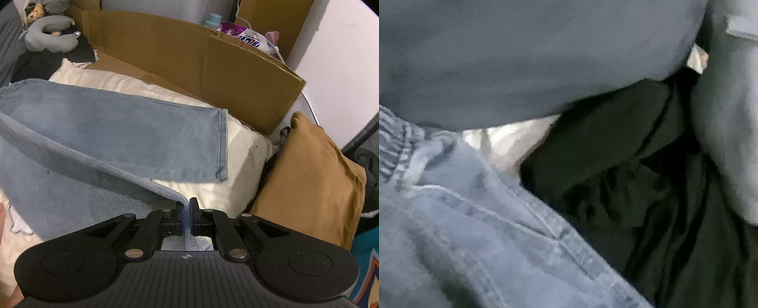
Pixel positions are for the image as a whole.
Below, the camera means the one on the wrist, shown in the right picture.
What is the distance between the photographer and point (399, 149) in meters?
0.27

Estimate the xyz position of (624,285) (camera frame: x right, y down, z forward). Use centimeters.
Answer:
(4.4, 9.9, 31.8)

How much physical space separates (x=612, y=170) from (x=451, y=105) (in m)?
0.13

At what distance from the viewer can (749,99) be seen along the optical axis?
0.33m

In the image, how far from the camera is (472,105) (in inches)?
11.35

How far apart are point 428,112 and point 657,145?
174 mm

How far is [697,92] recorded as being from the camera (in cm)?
35.3

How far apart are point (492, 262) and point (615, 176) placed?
118mm

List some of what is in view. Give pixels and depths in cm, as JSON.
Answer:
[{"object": "grey neck pillow", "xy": [754, 95], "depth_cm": 32.1}]

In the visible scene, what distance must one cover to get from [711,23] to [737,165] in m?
0.12

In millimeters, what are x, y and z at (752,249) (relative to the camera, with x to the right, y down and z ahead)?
(167, 78, 355)

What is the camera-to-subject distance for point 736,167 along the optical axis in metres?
0.34

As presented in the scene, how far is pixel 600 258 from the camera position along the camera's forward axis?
31.7 centimetres

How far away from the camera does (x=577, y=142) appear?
0.32 metres

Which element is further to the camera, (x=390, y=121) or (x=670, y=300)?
(x=670, y=300)

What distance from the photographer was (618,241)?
0.33 m
